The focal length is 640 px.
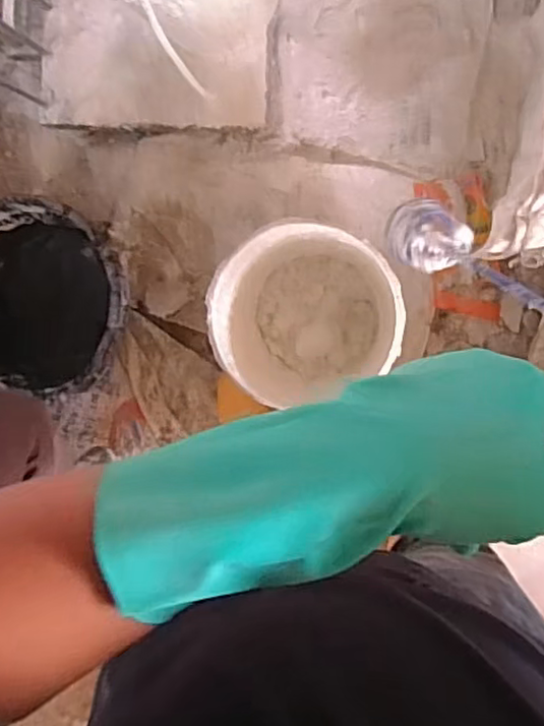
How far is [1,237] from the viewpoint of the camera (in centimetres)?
143.7

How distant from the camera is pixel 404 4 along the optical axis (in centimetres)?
129.7

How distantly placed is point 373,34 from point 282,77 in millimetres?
224

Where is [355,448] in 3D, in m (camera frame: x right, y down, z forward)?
(0.034, 0.033, 0.261)

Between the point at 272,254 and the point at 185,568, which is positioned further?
the point at 272,254

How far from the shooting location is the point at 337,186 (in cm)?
133.6

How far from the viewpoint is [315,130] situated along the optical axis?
134.5 centimetres

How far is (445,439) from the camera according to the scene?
0.26 m

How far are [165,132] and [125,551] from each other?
1.29 metres

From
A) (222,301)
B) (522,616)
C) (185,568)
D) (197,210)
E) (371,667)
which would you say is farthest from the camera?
(197,210)

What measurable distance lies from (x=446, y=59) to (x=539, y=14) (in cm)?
28.2

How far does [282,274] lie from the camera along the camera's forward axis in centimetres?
127.6

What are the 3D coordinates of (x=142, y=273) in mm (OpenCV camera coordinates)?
(-289, -210, 1450)

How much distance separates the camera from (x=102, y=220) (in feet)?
4.79

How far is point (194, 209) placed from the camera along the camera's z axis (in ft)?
4.59

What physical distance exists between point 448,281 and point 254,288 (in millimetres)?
406

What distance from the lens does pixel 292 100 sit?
134.3 centimetres

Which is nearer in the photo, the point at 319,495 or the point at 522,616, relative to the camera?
the point at 319,495

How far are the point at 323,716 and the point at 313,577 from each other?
7.2 cm

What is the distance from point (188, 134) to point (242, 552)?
1.26 m

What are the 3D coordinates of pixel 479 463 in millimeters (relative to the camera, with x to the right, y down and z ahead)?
(86, 40, 265)

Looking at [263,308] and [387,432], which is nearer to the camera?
[387,432]

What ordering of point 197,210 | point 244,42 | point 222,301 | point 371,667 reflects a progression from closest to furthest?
point 371,667, point 222,301, point 244,42, point 197,210
